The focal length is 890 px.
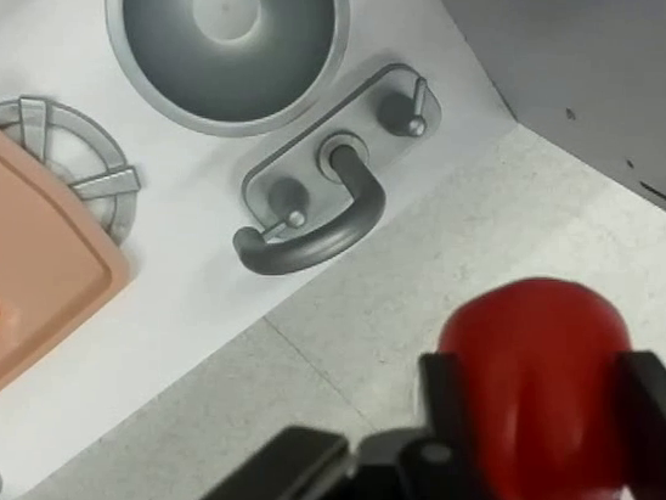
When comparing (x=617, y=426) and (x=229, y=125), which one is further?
(x=229, y=125)

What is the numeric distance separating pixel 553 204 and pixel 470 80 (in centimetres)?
57.1

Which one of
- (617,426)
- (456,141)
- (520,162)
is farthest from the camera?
(520,162)

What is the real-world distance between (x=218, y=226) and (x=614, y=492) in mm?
545

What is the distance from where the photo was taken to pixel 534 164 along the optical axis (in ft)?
3.864

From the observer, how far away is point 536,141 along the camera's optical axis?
116.8 cm

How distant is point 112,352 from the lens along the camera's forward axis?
69.3 centimetres

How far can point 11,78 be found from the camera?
0.621 meters

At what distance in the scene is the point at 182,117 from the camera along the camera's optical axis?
2.106ft

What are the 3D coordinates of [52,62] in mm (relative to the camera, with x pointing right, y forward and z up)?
(-186, 622, 124)

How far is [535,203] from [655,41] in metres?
0.871

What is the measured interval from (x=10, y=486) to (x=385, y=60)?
44.6 cm

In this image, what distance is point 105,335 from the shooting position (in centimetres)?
68.8

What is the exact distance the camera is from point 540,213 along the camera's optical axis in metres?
1.203

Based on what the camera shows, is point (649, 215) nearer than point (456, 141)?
No

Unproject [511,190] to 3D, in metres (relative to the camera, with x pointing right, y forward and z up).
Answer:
(0.238, 1.185, 0.079)

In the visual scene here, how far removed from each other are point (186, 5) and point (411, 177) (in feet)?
0.651

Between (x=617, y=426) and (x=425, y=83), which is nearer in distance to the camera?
(x=617, y=426)

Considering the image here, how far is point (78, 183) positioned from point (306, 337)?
0.615 m

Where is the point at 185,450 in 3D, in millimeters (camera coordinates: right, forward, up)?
(-208, 1256, -284)

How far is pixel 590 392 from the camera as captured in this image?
15.3cm

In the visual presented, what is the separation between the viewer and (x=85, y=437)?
0.715m

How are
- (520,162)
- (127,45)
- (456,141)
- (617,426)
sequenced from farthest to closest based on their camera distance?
(520,162)
(456,141)
(127,45)
(617,426)
